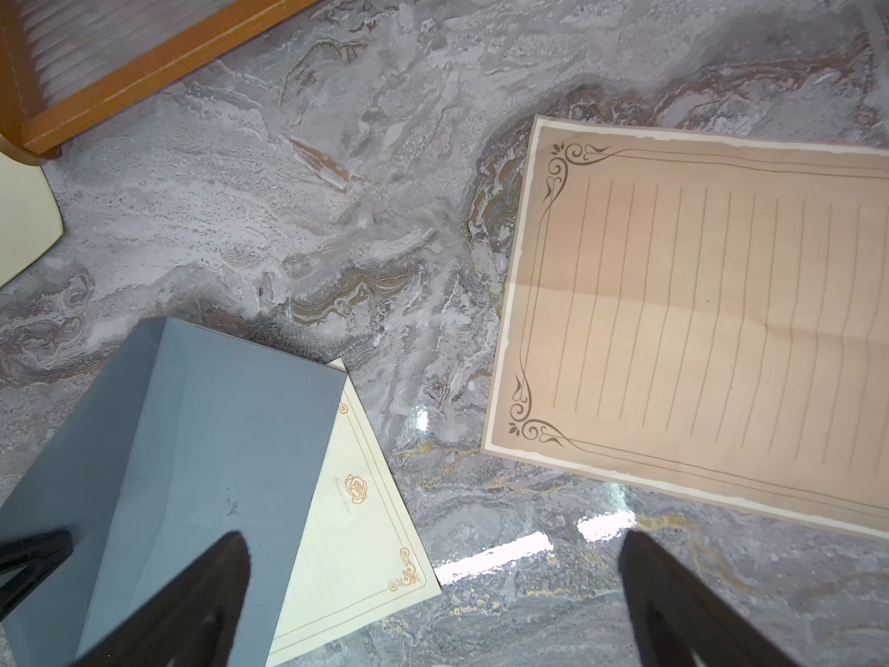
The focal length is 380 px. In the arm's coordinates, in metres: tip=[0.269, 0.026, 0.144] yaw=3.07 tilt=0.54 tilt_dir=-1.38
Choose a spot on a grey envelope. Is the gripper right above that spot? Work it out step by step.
Grey envelope: pixel (184, 455)
Where the gripper would land: (468, 442)
Gap right in the image ≈ -0.188 m
Gap up in the image ≈ -0.015 m
Image right, in the arm's axes = (cos(yaw), sin(yaw)) = (cos(3.07), sin(3.07)) = (-0.997, 0.072)
Image up, in the arm's axes = (-sin(yaw), cos(yaw)) = (-0.072, -0.997)
Move = gap right × image right + gap up × image up = -0.188 × (-0.997, 0.072) + (-0.015) × (-0.072, -0.997) = (0.189, 0.001) m
Target = tip + move = (0.269, 0.026) + (0.189, 0.001) = (0.458, 0.027) m
Length of the move = √(0.189² + 0.001²) = 0.189 m
Lined up (within 0.02 m)? 0.189 ≥ 0.02, so no
